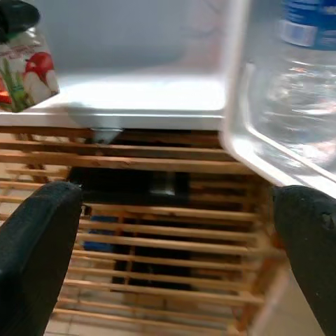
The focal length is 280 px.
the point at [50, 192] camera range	7.9 cm
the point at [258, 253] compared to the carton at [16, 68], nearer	The carton at [16, 68]
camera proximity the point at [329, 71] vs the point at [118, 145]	The point at [329, 71]
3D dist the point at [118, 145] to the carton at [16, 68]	15.0 cm
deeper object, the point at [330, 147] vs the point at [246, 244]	The point at [246, 244]
